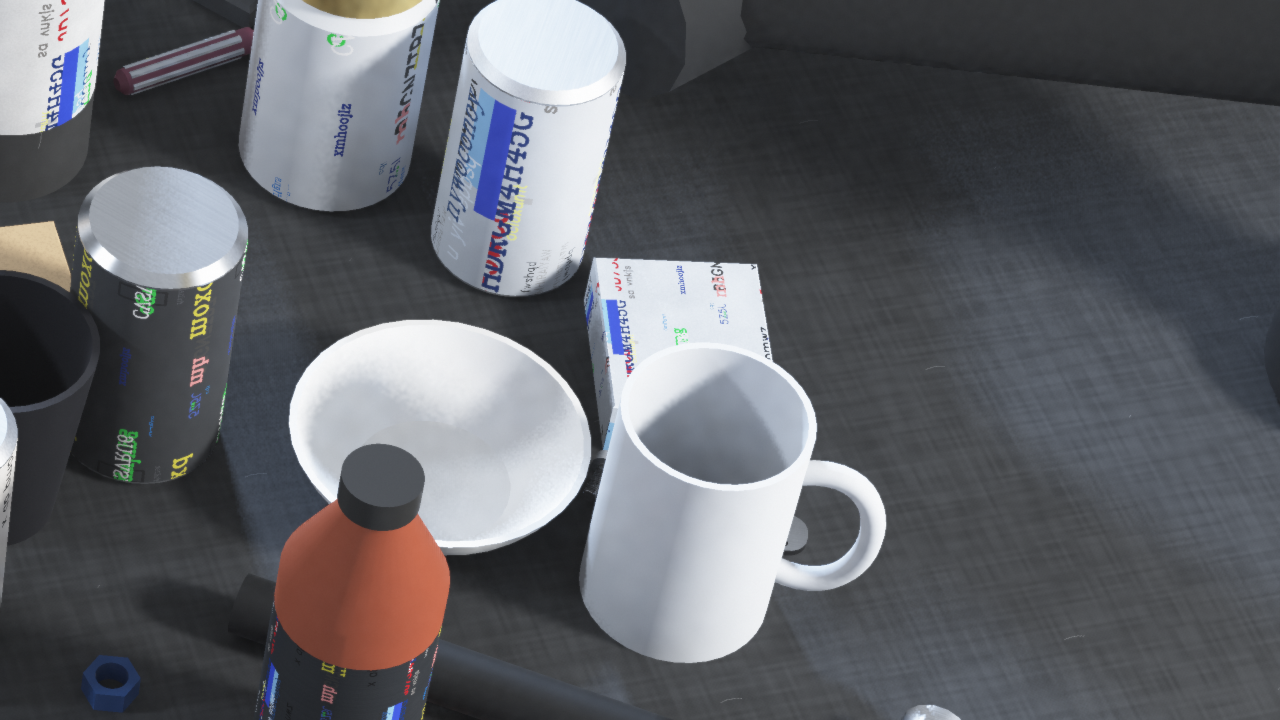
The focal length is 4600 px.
Query: Tell me how far it is between the nut near (113, 672) and the mug near (696, 537). Use m.
Result: 0.2m
Query: Guess how far point (684, 574) is from the lens.
(A) 1.2m
(B) 1.8m
Result: (B)
Query: Estimate the distance from the camera to the mug near (696, 537).
(A) 15.3m
(B) 3.6m
(C) 7.5m
(D) 1.8m
Result: (D)
Query: What depth does the camera see the can near (157, 319) at?
(A) 1.8m
(B) 3.2m
Result: (A)
Query: distance camera the nut near (113, 672)
(A) 1.8m
(B) 0.9m
(C) 3.7m
(D) 0.4m
Result: (A)
Query: What's the spatial distance between the can near (157, 319) and the bottle near (357, 601), in m?
Result: 0.2m
Query: Does the bottle near (357, 601) sit beyond the 3.1m mark from the camera?
(A) Yes
(B) No
Result: (B)
Query: Measure point (118, 439) to point (425, 542), straight line.
(A) 0.2m
(B) 0.1m
Result: (A)
